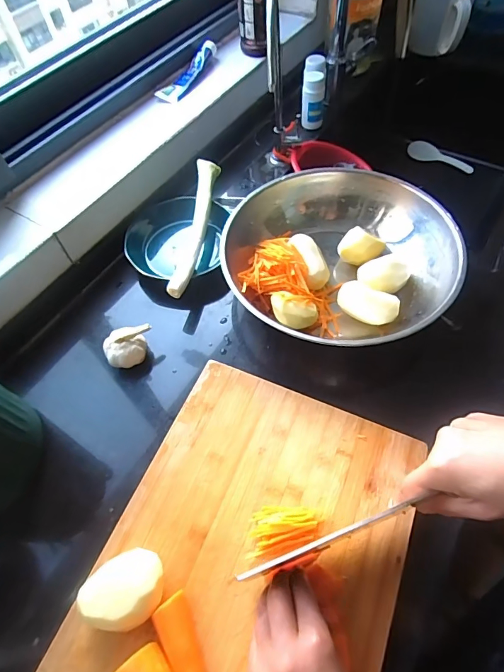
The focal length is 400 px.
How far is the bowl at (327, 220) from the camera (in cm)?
56.2
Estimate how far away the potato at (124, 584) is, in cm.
36.4
